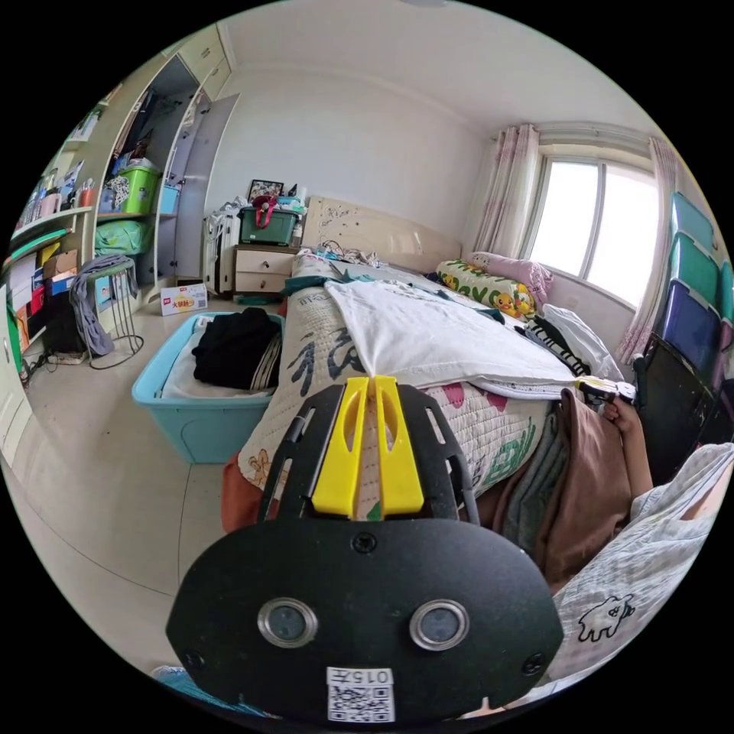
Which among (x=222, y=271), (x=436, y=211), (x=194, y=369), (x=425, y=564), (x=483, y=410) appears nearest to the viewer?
(x=425, y=564)

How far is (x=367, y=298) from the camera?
0.50 meters

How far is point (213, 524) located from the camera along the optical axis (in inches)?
18.00

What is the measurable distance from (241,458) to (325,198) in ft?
9.70

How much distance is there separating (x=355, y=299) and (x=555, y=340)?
83.8 centimetres

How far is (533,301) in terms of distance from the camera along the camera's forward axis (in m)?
1.73

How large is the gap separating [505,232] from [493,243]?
0.25 meters

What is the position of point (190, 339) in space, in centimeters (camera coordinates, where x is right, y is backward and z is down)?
(-75.8, -71.3, -15.3)

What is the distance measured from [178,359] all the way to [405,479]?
0.89 m

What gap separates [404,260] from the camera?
2.83 metres

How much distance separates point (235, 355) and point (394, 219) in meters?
2.92

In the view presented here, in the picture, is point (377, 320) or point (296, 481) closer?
point (296, 481)

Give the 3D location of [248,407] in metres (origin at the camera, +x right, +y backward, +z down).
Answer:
(-0.317, -0.509, 0.083)

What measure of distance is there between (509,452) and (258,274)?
7.614 ft

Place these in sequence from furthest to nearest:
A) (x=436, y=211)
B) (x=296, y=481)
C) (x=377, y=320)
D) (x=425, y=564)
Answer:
1. (x=436, y=211)
2. (x=377, y=320)
3. (x=296, y=481)
4. (x=425, y=564)

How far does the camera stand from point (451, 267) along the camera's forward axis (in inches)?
89.02

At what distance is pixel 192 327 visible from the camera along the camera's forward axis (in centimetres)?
75.4

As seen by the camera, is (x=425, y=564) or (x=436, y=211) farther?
(x=436, y=211)

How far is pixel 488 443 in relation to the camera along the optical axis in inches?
10.55

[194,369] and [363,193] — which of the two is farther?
[363,193]

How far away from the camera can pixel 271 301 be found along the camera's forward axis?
202.9cm

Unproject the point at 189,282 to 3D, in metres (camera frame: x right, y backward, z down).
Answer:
(-2.151, -1.865, -1.104)

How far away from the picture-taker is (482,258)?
2.06m
